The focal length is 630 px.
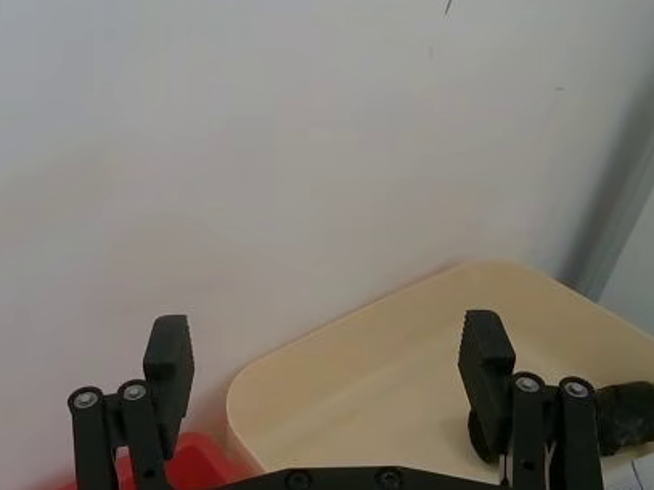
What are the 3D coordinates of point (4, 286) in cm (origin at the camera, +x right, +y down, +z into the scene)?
(-14.2, 1.8, 27.3)

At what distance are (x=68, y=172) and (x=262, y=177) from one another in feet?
0.409

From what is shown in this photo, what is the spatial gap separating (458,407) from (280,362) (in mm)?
203

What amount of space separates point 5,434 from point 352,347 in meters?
0.287

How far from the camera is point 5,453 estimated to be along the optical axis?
1.018ft

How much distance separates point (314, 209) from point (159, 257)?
12.4 centimetres

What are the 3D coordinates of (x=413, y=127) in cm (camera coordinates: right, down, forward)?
(6.4, -8.6, 47.5)

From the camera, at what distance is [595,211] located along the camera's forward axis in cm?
95.0

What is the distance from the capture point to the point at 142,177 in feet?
1.005

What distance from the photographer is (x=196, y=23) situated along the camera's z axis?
0.293 m

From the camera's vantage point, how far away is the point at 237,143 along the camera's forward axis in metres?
0.346

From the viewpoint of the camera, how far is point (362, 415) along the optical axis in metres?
0.540

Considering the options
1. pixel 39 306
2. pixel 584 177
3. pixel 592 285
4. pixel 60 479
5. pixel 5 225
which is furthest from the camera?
pixel 592 285

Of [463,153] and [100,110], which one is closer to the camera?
[100,110]

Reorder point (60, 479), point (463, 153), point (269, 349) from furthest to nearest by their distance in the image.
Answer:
point (463, 153), point (269, 349), point (60, 479)

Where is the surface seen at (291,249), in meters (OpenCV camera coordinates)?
(-0.024, 0.003, 0.427)

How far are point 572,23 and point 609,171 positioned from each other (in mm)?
370

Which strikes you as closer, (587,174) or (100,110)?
(100,110)

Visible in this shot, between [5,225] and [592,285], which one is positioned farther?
[592,285]

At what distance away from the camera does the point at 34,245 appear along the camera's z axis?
276 millimetres

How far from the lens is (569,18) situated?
1.913 ft

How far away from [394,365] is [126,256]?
330 mm

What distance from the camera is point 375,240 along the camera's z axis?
50.7cm
